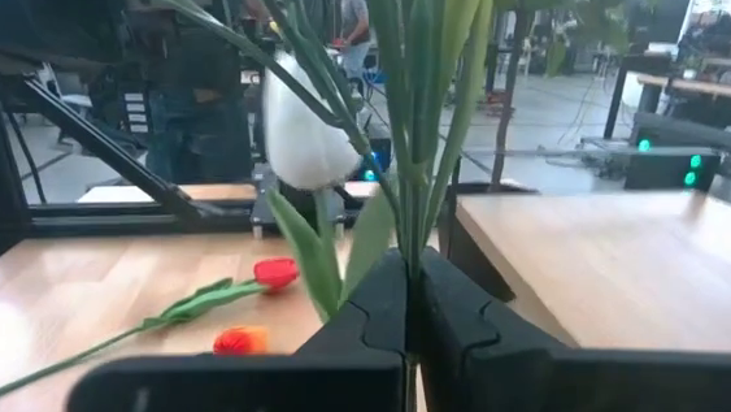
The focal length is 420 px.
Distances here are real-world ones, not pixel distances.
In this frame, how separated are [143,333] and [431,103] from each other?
376 mm

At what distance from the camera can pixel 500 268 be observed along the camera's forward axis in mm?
231

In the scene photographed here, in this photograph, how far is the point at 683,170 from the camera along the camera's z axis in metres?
2.824

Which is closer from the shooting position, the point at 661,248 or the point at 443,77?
the point at 443,77

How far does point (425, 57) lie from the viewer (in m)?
0.090

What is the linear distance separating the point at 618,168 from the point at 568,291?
3.606m

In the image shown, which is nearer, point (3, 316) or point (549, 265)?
point (549, 265)

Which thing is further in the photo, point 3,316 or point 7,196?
point 7,196

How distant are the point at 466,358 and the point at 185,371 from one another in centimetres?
4.1

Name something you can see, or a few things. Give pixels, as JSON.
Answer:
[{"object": "white bloom", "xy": [307, 137]}]

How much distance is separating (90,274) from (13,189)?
16.7cm

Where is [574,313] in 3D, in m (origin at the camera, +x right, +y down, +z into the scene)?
(0.090, 0.047, 0.182)

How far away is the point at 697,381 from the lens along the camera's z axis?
0.035 meters

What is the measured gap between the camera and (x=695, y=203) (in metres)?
0.304

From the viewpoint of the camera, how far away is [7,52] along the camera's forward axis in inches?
7.67

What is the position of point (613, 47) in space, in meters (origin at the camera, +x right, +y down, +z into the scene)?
(0.188, -0.120, 0.315)

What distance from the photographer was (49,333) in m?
0.370

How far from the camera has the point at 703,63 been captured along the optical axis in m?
2.968
